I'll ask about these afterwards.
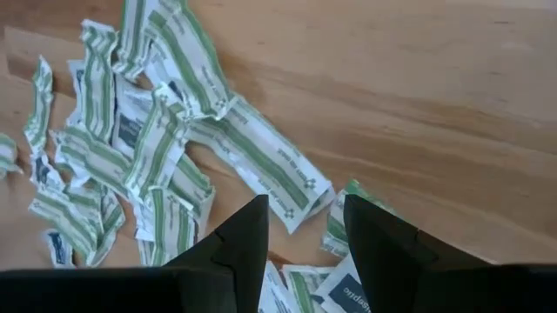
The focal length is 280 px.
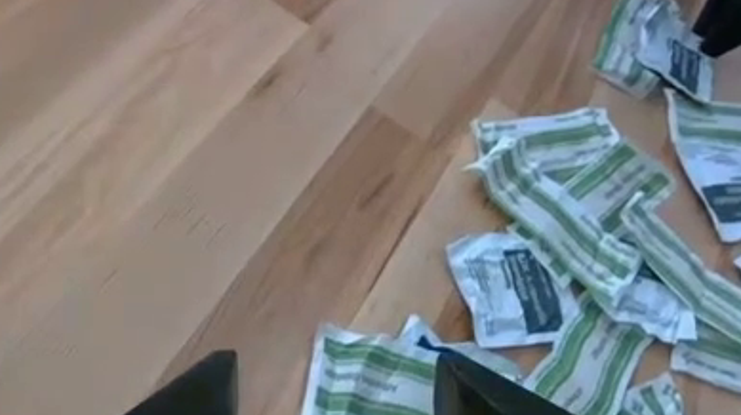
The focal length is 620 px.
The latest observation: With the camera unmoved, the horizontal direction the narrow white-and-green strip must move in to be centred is left.
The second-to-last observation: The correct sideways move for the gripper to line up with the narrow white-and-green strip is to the left.
